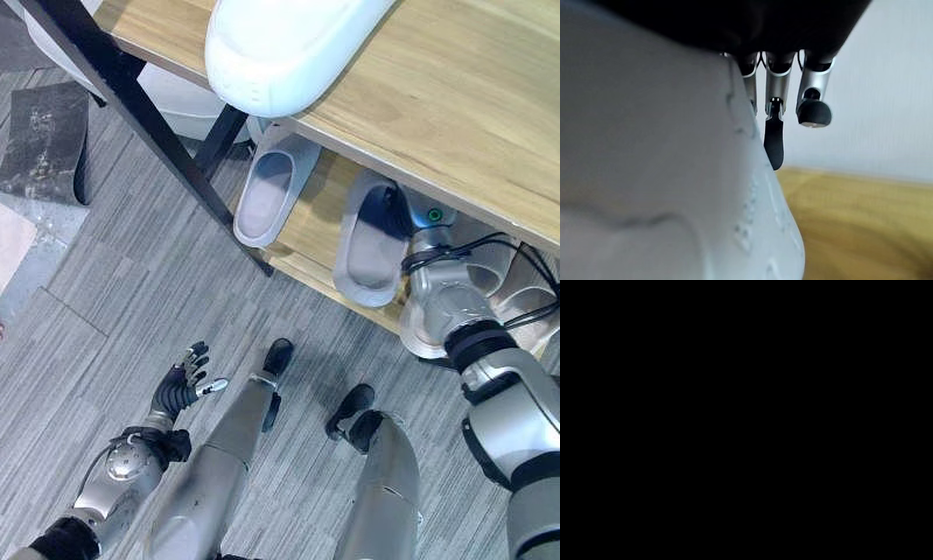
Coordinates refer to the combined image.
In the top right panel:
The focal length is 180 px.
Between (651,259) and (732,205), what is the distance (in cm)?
3.0

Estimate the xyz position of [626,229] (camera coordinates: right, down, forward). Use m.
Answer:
(-0.035, 0.025, 0.057)

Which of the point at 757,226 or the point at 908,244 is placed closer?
the point at 757,226

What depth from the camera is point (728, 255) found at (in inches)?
3.15

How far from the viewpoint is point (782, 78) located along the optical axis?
116 millimetres

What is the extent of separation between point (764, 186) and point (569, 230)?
7.7 centimetres

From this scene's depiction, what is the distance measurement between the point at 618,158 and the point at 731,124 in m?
0.034

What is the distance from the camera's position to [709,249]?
0.072m

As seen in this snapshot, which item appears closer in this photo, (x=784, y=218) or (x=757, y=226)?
(x=757, y=226)

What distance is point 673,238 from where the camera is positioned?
0.063 m

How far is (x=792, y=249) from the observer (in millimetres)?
120

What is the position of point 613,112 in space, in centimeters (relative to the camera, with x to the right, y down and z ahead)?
(-2.8, -0.8, 4.1)

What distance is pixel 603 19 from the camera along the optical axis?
0.045m

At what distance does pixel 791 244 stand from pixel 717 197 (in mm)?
85

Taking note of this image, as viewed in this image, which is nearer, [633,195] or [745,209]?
[633,195]

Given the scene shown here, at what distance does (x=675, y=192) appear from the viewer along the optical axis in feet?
0.162

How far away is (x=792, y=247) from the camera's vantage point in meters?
0.121
